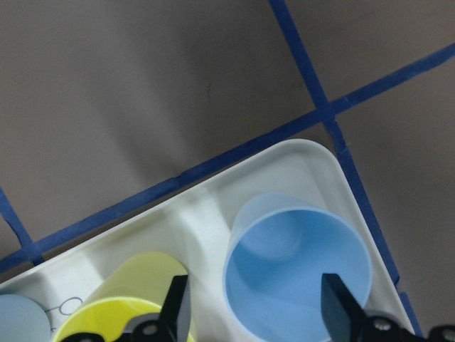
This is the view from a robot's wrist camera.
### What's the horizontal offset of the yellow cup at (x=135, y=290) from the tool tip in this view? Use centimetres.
Best guess: 6.2 centimetres left.

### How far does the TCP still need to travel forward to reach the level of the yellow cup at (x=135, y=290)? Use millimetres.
That'd be 11 millimetres.

